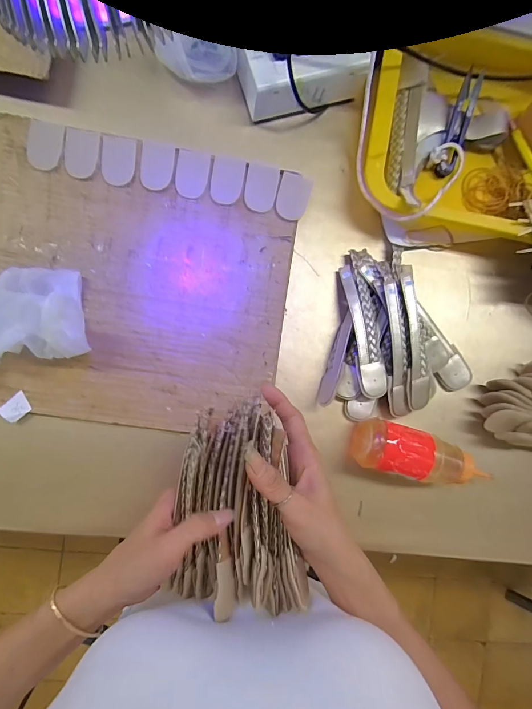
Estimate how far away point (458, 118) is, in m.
0.360
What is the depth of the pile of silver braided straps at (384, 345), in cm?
37.0
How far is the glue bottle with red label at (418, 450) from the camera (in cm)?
36.7
